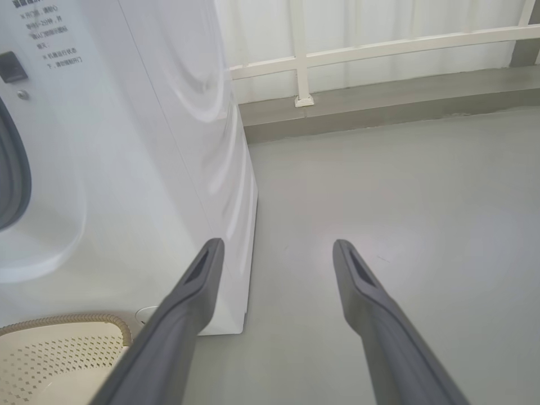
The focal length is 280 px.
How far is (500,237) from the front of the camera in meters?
0.579

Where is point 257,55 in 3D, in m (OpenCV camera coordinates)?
(-0.045, -0.558, 1.109)

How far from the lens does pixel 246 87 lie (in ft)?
4.006

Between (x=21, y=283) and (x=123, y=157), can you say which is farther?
(x=21, y=283)

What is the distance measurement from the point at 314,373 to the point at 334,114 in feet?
2.905

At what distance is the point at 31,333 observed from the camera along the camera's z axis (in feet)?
1.452

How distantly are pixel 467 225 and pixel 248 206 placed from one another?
505 millimetres

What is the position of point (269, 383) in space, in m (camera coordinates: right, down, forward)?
(-0.001, 0.295, 0.431)

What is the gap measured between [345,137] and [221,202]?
0.712 metres

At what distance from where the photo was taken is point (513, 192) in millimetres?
675

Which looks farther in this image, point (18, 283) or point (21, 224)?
point (18, 283)

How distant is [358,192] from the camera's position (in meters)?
0.784

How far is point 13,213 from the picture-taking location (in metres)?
0.340

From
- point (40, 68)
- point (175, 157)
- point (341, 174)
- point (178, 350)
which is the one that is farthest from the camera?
point (341, 174)

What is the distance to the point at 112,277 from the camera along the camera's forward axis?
1.248ft

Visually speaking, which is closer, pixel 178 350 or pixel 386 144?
pixel 178 350

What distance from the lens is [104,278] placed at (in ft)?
1.250

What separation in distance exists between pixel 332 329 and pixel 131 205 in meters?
0.391

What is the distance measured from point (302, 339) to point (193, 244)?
0.936 ft

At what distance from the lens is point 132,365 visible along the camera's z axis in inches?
2.30

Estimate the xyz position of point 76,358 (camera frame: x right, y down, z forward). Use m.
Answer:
(-0.354, 0.284, 0.481)

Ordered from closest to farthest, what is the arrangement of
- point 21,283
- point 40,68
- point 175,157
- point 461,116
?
point 40,68 → point 175,157 → point 21,283 → point 461,116

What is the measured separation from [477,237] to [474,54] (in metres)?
0.940
